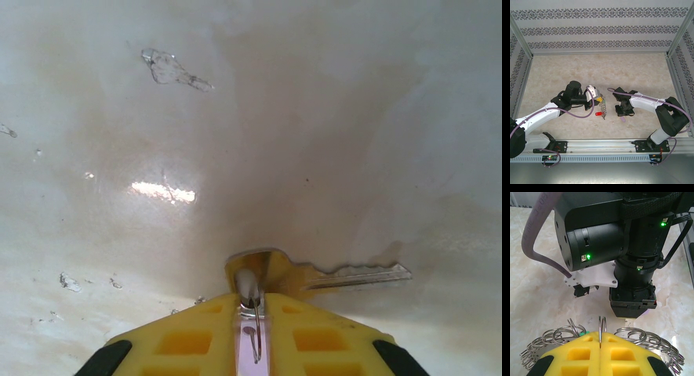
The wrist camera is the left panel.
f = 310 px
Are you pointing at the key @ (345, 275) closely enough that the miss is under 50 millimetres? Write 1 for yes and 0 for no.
1
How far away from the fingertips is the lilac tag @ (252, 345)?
Around 18 millimetres.
